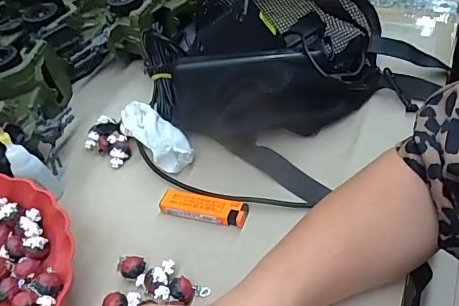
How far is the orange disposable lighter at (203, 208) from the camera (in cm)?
40.8
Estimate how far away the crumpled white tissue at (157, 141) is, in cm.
46.7
